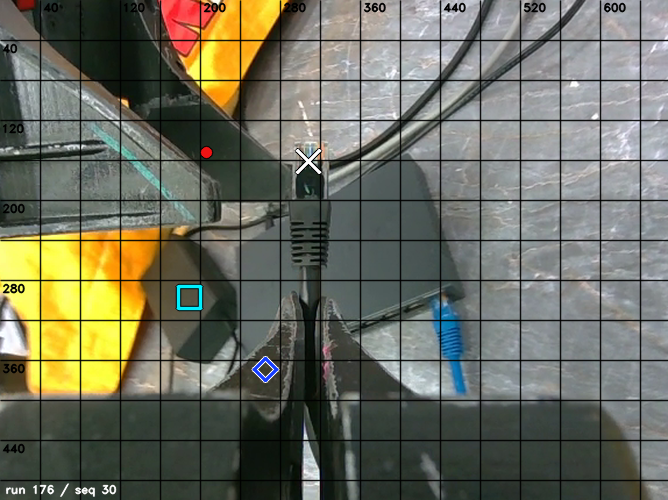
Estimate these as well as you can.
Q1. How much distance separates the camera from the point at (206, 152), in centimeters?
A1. 19.7 centimetres

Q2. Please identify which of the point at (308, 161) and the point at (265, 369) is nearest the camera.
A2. The point at (265, 369)

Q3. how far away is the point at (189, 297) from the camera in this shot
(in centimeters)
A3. 35.8 centimetres

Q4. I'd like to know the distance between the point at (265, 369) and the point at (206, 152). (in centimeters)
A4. 13.4 centimetres

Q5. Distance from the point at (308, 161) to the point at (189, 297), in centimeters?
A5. 24.4 centimetres

